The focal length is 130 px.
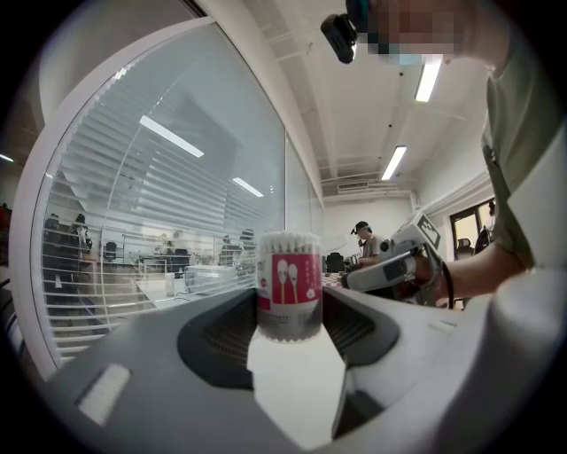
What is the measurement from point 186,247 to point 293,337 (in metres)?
0.388

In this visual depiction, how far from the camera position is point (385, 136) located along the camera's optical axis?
207.5cm

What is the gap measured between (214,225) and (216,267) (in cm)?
14.7

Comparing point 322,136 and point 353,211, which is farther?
point 353,211

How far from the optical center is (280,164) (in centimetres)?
101.1

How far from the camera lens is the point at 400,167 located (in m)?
2.491

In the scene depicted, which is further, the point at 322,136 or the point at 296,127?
the point at 322,136

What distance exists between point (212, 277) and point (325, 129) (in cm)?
281.1

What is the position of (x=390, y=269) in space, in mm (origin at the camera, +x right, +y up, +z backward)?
(106, -44, -110)

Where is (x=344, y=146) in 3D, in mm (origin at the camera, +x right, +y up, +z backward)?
(1356, 1790, -2637)

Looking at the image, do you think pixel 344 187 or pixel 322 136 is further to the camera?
pixel 344 187

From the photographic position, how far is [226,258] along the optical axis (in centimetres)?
47.4

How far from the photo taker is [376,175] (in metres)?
3.333

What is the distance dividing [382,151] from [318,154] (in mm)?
1577

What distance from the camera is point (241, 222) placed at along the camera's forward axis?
0.569 m

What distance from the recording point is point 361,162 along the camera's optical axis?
3075 millimetres

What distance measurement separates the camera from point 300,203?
1.471 metres
